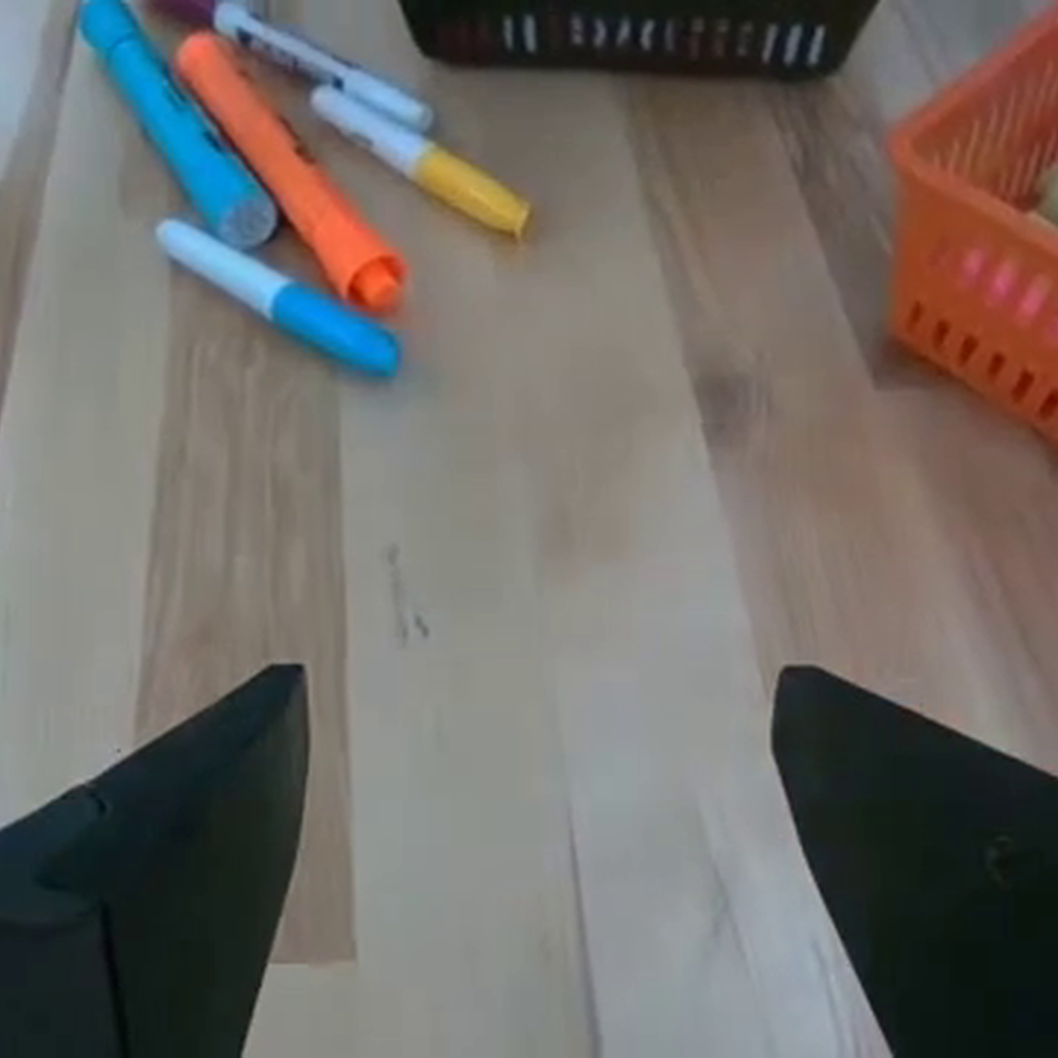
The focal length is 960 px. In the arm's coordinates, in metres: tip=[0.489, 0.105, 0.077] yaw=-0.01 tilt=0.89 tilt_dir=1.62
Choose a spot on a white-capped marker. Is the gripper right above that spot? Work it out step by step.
White-capped marker: at (321, 321)
Going straight down, the gripper lands at: (543, 855)
Error right in the picture: about -0.049 m
Error up in the picture: about 0.127 m
Picture right, in the arm's axes = (cos(yaw), sin(yaw)) = (cos(-0.01), sin(-0.01)) = (1.000, -0.010)
Picture up, in the arm's axes = (-sin(yaw), cos(yaw)) = (0.010, 1.000)
Move = error right * picture right + error up * picture up = -0.049 * (1.000, -0.010) + 0.127 * (0.010, 1.000) = (-0.048, 0.127) m
New position = tip + move = (0.489, 0.105) + (-0.048, 0.127) = (0.441, 0.232) m
Length of the move = sqrt((-0.048)^2 + 0.127^2) = 0.136 m
Lined up (within 0.02 m)? 0.136 >= 0.02, so no
